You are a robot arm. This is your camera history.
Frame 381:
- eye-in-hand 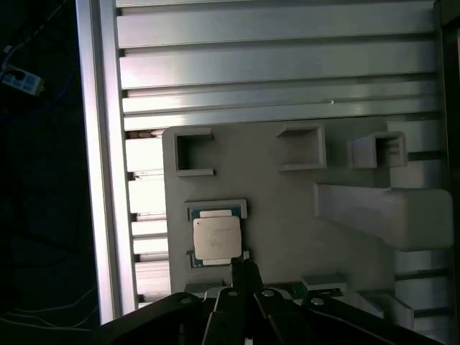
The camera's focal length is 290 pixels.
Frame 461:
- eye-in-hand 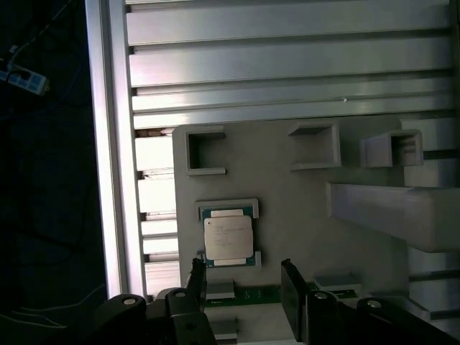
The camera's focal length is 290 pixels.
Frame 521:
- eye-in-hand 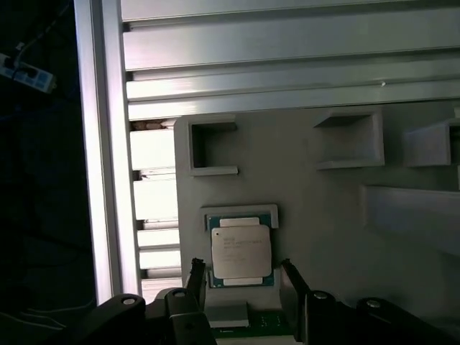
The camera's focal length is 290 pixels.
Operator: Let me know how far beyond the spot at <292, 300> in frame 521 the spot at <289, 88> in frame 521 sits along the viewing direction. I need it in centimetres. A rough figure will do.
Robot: Looks like 11 cm.
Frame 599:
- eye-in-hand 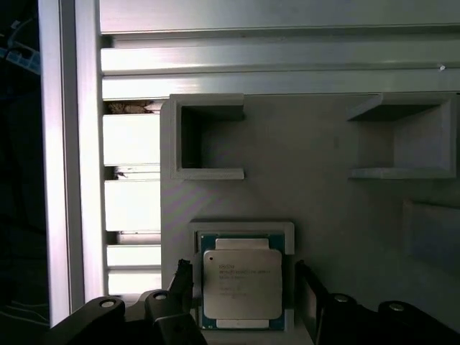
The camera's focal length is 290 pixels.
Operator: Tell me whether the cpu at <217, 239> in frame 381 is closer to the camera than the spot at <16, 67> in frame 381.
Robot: Yes
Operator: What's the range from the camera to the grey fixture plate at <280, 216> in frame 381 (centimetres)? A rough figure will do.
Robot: About 27 cm.
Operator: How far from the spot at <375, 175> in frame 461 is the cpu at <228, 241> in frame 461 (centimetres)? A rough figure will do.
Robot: Around 15 cm, point to point.
